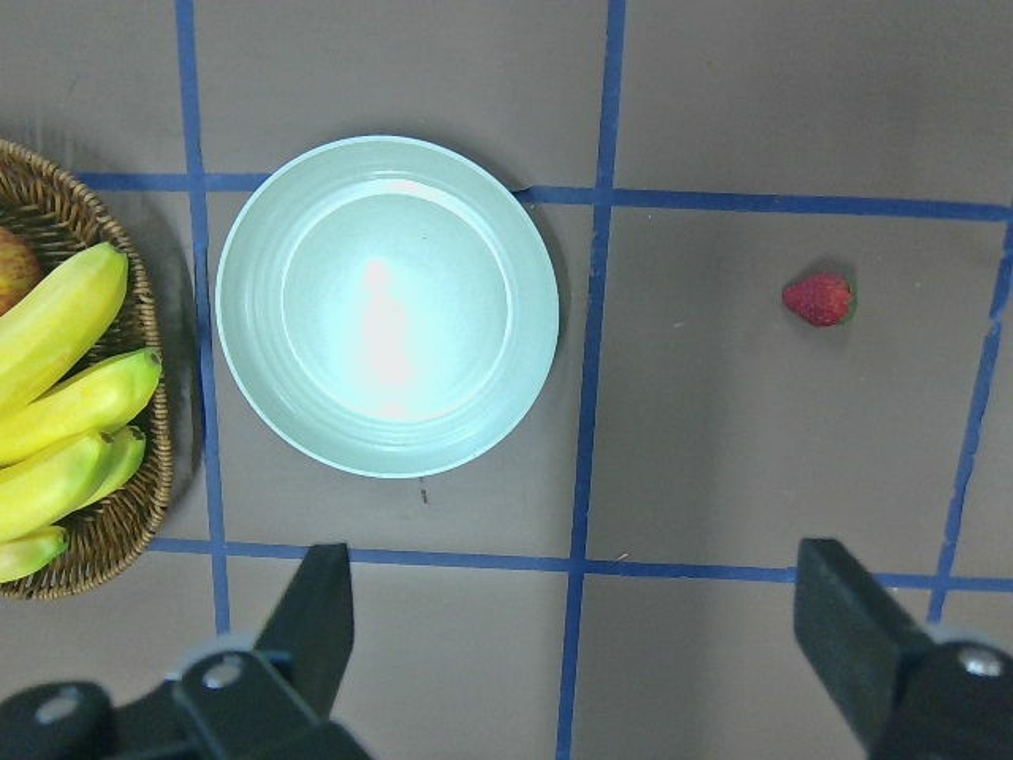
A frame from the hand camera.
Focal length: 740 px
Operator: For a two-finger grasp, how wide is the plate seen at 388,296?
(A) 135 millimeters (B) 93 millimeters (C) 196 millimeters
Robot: C
